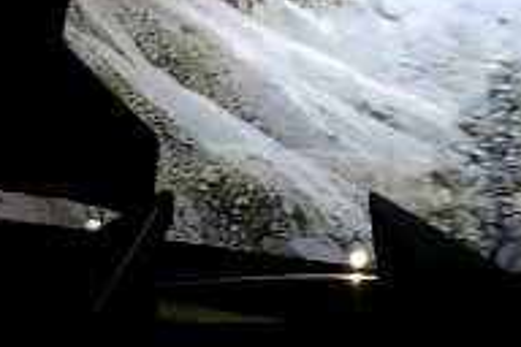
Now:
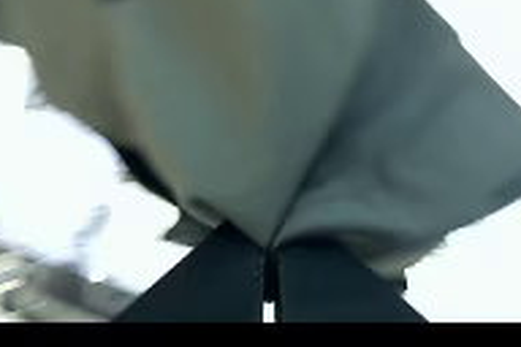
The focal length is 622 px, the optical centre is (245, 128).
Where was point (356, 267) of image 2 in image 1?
on the gripper
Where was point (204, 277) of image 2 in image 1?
on the gripper
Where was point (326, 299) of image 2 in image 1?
on the gripper
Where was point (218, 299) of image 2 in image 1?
on the gripper
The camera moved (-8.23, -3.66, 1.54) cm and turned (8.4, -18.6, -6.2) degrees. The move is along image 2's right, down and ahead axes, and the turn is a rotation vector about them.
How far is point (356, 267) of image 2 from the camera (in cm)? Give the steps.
Match in image 1: it moves with the camera, so can't triangulate
Estimated depth ≈ 11.8 cm
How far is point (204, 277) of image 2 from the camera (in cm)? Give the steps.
Match in image 1: it moves with the camera, so can't triangulate
Estimated depth ≈ 11.3 cm
